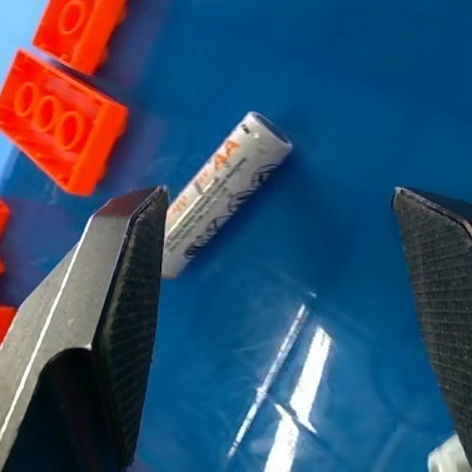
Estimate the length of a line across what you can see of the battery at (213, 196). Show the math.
Actual size: about 1.5 cm
Edge pixels: (192, 177), (233, 215)
Size in the image = sqrt((233 - 192)^2 + (215 - 177)^2) = 56 px
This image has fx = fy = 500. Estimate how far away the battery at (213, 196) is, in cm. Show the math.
Depth = focal length * actual size / size in the image = 500 * 1.5 / 56 = 13.4 cm
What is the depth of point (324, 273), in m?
0.120
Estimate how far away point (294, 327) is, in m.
0.122
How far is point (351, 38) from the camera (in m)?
0.130
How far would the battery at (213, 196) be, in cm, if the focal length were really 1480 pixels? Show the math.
Depth = focal length * actual size / size in the image = 1480 * 1.5 / 56 = 39.6 cm
